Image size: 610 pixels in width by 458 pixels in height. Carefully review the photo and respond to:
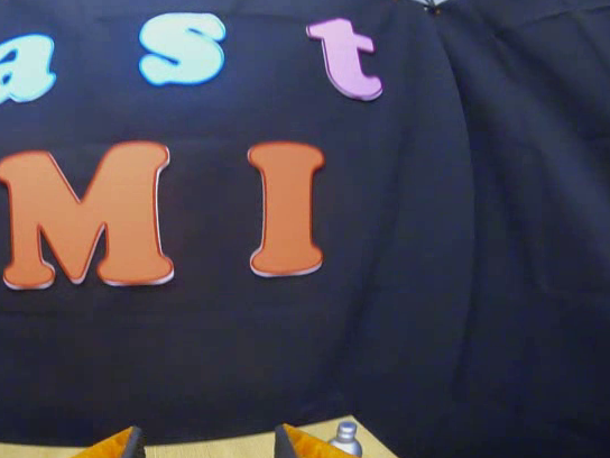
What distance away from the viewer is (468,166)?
965 millimetres

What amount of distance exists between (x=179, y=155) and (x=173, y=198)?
10.2cm

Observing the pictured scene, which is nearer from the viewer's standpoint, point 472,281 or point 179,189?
point 179,189

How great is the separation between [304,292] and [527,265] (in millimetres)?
566

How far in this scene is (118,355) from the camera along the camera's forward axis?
65.3 centimetres

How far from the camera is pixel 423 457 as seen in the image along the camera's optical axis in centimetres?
79.2

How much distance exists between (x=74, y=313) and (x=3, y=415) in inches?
15.59

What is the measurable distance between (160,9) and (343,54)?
45.2 centimetres

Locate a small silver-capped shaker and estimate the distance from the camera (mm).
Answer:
(345, 439), 419 mm

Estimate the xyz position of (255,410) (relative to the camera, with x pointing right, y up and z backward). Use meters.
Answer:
(-0.099, -0.486, -0.764)

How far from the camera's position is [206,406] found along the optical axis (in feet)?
2.366

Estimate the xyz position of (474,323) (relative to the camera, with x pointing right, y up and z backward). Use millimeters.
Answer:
(467, -260, -880)

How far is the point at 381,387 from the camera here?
2.764ft

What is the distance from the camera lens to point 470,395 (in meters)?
0.799

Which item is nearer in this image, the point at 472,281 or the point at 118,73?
the point at 118,73

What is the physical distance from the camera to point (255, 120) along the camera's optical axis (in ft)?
2.465

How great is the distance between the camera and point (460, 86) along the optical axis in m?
0.962

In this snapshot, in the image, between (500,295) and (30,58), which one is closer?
(30,58)
